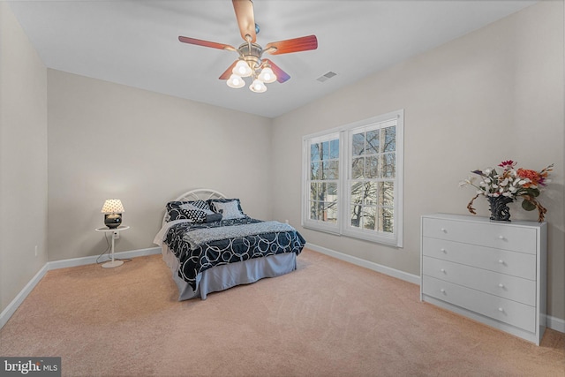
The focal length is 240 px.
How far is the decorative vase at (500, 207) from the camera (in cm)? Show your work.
Edges: (500, 195), (500, 221)
Real size ≈ 23.1 cm
Apparent size = 221 - 195 = 26 px
Distance from the camera = focal length · real size / apparent size = 240 · 23.1 / 26 = 213.2 cm
